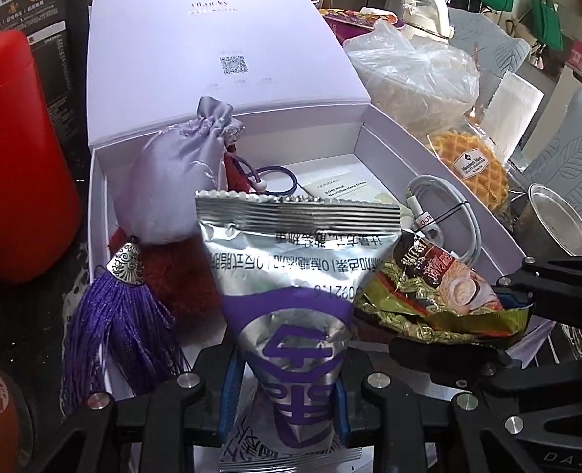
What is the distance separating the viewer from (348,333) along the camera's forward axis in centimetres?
8.1

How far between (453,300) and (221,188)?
103mm

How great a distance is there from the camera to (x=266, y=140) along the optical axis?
0.711 ft

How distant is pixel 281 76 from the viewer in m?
0.207

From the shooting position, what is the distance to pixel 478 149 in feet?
0.752

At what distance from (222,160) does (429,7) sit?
0.425 m

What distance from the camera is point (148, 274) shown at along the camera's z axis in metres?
0.113

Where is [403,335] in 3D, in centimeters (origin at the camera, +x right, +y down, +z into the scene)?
(4.2, 3.6, 10.2)

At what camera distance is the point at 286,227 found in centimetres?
8.7

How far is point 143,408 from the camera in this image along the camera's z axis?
0.216 ft

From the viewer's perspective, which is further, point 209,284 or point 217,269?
point 209,284

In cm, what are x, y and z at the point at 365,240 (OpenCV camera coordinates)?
(2.3, 0.1, 9.0)

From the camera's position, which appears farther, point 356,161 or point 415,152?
point 356,161

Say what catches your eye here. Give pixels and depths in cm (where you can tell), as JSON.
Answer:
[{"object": "open lilac gift box", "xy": [384, 144], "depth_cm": 23.3}, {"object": "grey satin drawstring pouch", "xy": [179, 178], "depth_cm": 10.8}, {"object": "silver-and-purple snack packet", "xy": [291, 285], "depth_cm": 8.0}, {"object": "coiled white cable", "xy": [452, 213]}, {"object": "green-and-red cereal sachet", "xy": [433, 296], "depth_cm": 10.6}, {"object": "purple tassel", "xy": [115, 325], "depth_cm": 9.3}]

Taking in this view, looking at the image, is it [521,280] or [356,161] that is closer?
[521,280]

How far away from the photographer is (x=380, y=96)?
0.231 meters

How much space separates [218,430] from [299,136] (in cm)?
21.1

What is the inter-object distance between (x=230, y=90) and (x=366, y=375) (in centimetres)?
19.2
